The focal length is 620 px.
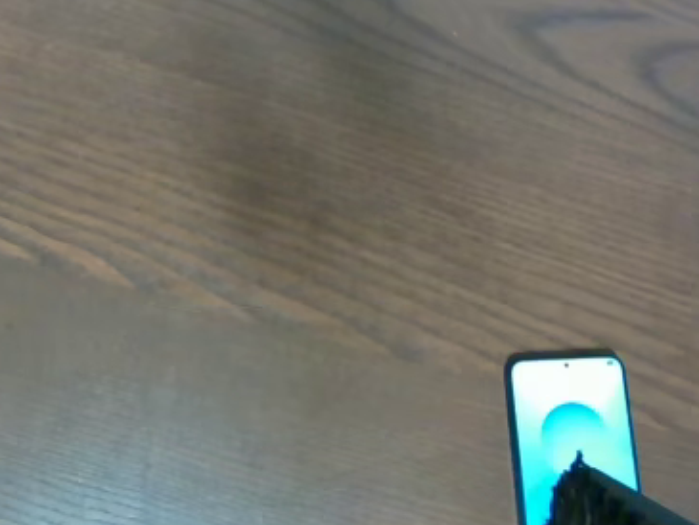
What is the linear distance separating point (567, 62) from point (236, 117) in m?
0.236

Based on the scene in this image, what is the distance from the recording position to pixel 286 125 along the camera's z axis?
40.1 centimetres

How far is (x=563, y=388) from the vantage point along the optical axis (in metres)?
0.398

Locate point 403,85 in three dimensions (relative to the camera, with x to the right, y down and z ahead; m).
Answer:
(0.034, -0.118, 0.426)

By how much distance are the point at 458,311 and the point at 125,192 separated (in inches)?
8.64

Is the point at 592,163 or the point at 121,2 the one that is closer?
the point at 121,2

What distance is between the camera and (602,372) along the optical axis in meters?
0.404

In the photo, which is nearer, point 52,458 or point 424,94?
point 52,458

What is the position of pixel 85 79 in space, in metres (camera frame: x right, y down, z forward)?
(-0.167, -0.116, 0.377)

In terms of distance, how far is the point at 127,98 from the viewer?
1.249ft

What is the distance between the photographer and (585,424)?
0.395 metres

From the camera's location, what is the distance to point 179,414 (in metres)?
0.349

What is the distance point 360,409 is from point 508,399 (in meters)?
0.093

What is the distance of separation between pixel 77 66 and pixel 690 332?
1.416ft

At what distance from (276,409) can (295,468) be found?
1.41 inches

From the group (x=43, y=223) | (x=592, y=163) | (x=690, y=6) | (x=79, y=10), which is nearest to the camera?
(x=43, y=223)

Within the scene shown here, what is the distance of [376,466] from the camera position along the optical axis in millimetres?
369

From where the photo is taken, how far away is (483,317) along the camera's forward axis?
1.326ft

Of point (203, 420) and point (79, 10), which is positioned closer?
point (203, 420)

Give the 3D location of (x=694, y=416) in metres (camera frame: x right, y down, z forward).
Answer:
(0.217, 0.099, 0.423)

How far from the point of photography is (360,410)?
37.4 centimetres

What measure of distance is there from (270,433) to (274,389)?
0.026m

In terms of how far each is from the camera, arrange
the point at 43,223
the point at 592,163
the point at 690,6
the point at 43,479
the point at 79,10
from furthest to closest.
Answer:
the point at 690,6
the point at 592,163
the point at 79,10
the point at 43,223
the point at 43,479
